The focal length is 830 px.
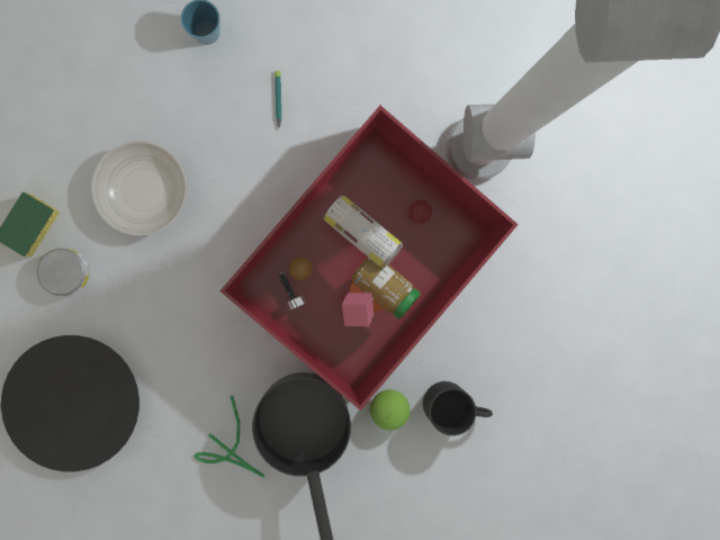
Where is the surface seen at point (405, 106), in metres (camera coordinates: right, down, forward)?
(0.084, -0.301, 1.521)

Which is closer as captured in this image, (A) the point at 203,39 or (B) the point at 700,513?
(A) the point at 203,39

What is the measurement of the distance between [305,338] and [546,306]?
448 mm

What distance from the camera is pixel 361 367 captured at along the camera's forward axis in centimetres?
151.3

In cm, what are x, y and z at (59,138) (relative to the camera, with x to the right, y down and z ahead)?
(-54.3, -23.7, 149.3)

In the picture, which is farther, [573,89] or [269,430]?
[269,430]

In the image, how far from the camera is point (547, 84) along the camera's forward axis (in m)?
0.941

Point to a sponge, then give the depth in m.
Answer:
[27, 224], 1.451 m

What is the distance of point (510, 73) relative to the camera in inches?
60.22

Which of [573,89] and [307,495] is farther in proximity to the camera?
[307,495]

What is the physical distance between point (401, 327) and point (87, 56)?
2.468 feet

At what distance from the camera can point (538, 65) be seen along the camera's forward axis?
0.968 meters

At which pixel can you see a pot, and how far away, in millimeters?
(303, 433), 1506 millimeters

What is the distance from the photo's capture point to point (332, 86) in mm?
1515

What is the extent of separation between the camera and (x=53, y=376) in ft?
4.878

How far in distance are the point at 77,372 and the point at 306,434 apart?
42.8cm

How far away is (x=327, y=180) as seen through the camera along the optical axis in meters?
1.495

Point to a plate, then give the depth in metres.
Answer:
(70, 403), 1.488 metres

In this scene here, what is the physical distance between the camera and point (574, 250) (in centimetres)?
153.4

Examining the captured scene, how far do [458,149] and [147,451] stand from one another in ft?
2.572
